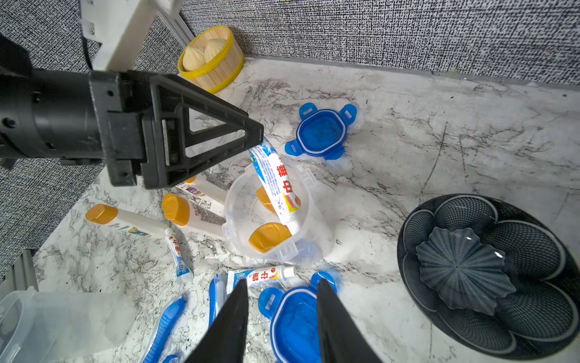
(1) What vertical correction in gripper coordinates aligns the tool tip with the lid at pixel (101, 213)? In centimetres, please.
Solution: down 8.7
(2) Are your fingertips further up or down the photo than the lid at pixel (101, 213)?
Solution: down
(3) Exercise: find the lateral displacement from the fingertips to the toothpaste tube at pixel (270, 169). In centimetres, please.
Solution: left 1.2
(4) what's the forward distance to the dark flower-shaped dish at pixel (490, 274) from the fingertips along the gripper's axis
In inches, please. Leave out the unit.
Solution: 2.8
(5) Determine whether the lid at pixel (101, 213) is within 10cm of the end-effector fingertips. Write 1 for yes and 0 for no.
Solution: 0
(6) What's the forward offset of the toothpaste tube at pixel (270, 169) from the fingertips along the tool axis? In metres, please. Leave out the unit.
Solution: 0.096
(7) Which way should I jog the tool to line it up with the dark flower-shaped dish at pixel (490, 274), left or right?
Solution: right
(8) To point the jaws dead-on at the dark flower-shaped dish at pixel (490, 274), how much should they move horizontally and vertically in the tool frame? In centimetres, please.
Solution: right 19.5, then down 7.5
